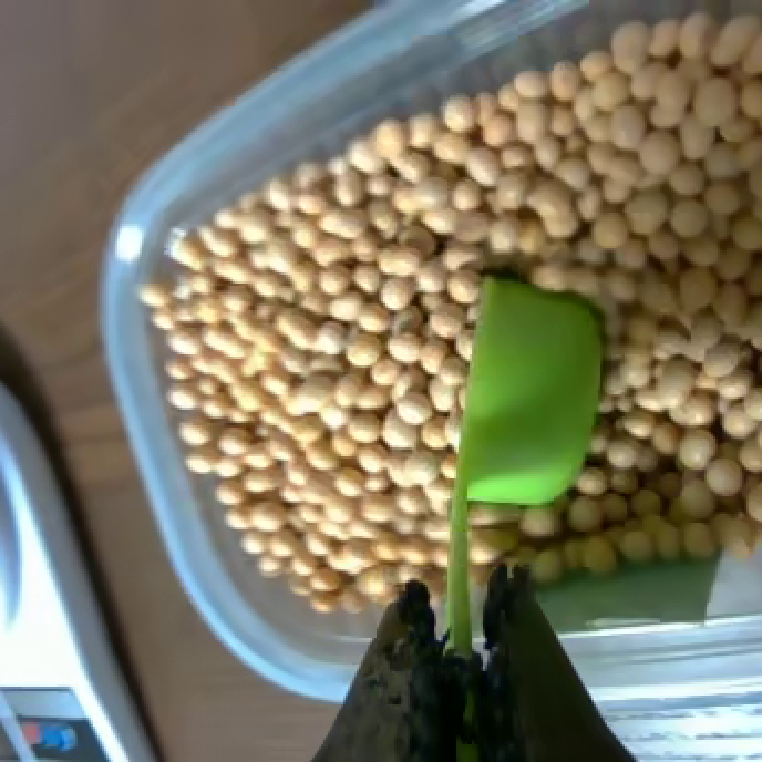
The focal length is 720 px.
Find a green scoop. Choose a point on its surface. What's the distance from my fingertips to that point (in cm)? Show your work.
Where the fingertips would meet: pixel (439, 659), depth ≈ 9.5 cm
Green scoop: pixel (532, 399), depth ≈ 12.5 cm
Forward = object depth - fingertip depth = 12.5 - 9.5 = 3.0 cm
Right of the fingertips ≈ 1.6 cm
Down from the fingertips ≈ -3.4 cm
Distance = √(forward² + right² + down²) = √(3.0² + 1.6² + (-3.4)²) = 4.8 cm
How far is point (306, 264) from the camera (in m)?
0.147
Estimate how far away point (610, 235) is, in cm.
12.4
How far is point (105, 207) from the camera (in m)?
0.261
